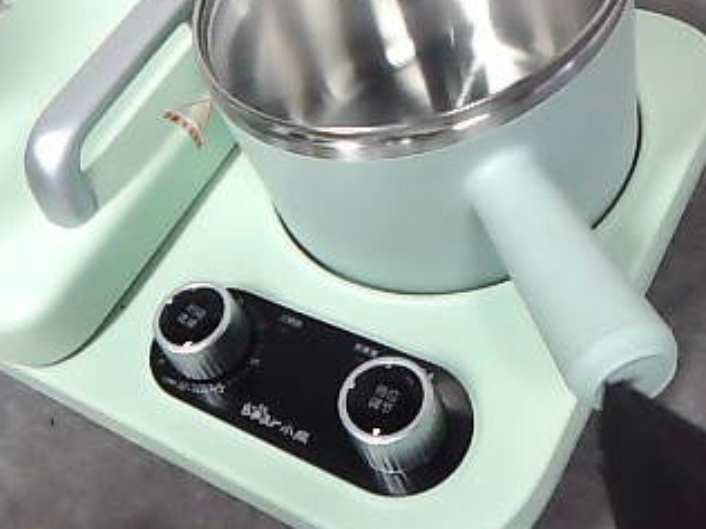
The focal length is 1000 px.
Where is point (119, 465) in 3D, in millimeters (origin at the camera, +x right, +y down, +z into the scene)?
(-101, 87, 440)

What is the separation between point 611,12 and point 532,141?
0.156 feet

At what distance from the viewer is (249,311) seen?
1.296 feet

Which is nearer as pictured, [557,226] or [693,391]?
[557,226]

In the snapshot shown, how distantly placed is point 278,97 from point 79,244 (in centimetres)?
10.3

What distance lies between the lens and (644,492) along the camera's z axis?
0.368 feet

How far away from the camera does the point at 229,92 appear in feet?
1.120

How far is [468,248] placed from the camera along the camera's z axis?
0.353 metres

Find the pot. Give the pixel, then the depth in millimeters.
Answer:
(454, 170), 320 millimeters

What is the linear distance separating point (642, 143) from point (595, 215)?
4.0 centimetres

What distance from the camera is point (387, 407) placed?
33.9 centimetres

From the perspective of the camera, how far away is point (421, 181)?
12.75 inches

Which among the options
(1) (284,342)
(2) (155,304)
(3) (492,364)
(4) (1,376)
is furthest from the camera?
(4) (1,376)

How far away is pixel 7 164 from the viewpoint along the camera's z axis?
1.434 ft

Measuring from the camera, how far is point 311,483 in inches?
13.73

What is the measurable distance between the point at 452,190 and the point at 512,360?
6.7 cm

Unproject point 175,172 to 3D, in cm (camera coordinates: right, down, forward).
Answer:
(-7.6, -3.9, 42.6)

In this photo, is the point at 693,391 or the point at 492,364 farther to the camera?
the point at 693,391

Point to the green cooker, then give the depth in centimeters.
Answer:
(555,451), 33.6 centimeters
